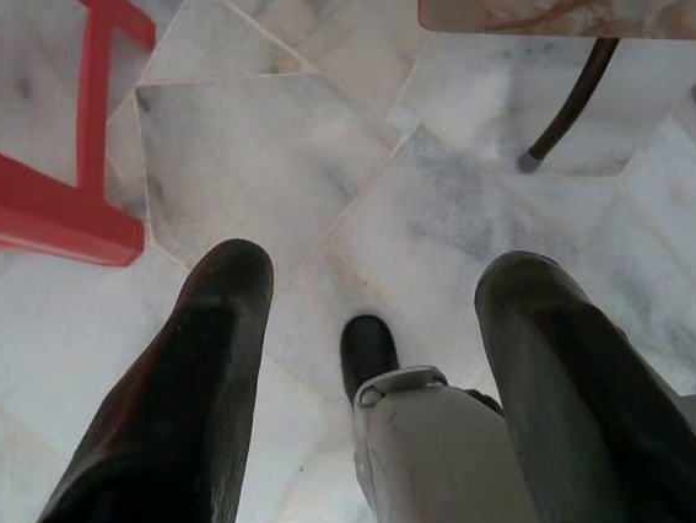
Input: Estimate depth: point (98, 89). A rough figure will do. Spell it out.
Output: fifty-four centimetres
Input: Please tell me the depth of point (31, 351) as seen from the camera. A rough figure will do. Spell it out.
Output: sixty-three centimetres
Input: Report the depth value at point (410, 90). A rough figure will do. Spell it out.
Output: sixty-six centimetres
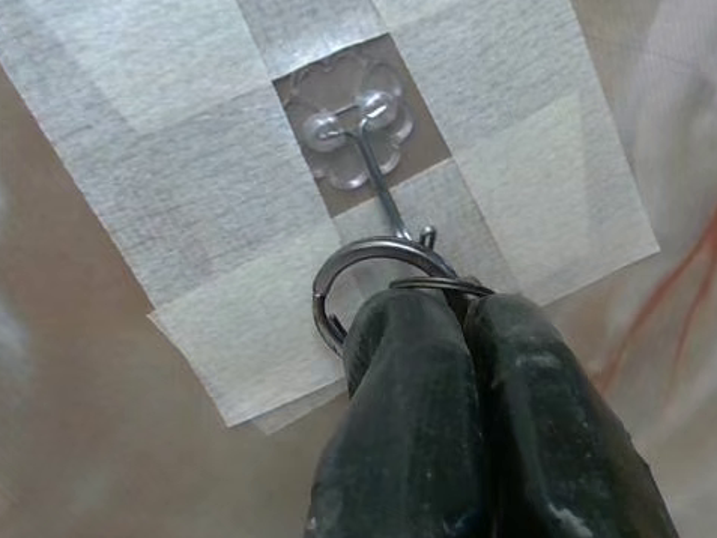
Input: Estimate depth: point (39, 251). A rough figure will do. Spell it out.
Output: ten centimetres
Input: Please tell me the depth of point (314, 499) as seen from the camera. A rough figure will do. Spell it out.
Output: six centimetres
Input: Report the depth value at point (80, 499). A rough figure will do. Spell it out.
Output: eleven centimetres
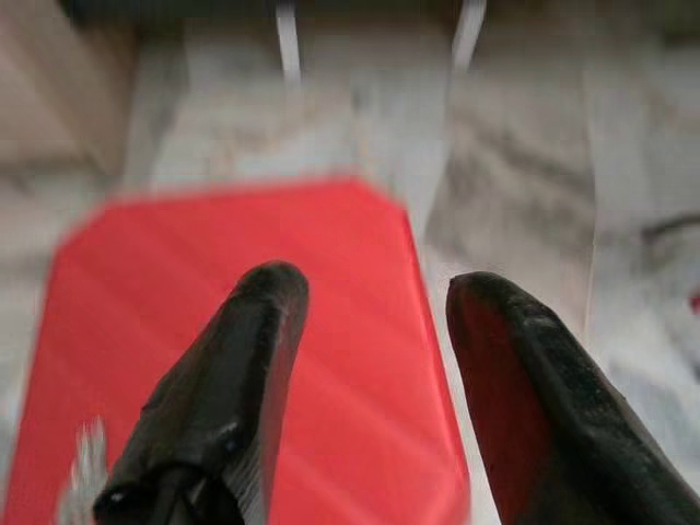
Input: Estimate depth: the keys at (83, 474). A rough figure will do. Spell it out.
Output: twenty-four centimetres
Input: Please tell me the depth of point (151, 294) as seen from the camera. A rough figure will do. Spell it out.
Output: thirty centimetres
Input: Report the depth value at point (225, 171). A rough figure will do. Spell it out.
Output: eighty-eight centimetres
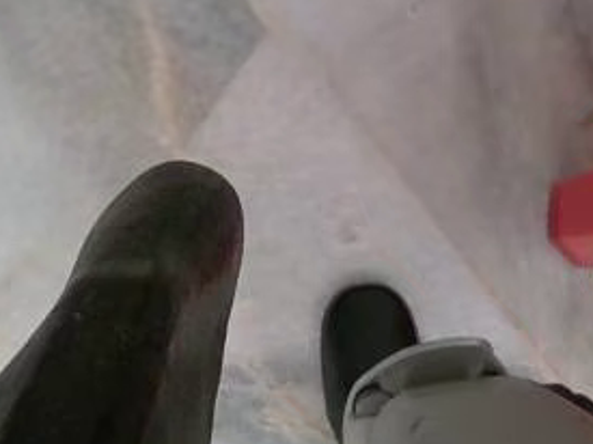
Input: Estimate depth: point (59, 61). A rough figure will do. Spell it out.
Output: sixty-three centimetres
Input: Please tell me the depth of point (154, 119) as seen from the camera. A rough figure will do. Spell it out.
Output: sixty-three centimetres
Input: Report the depth value at point (50, 167). A rough figure will do. Spell it out.
Output: sixty-three centimetres
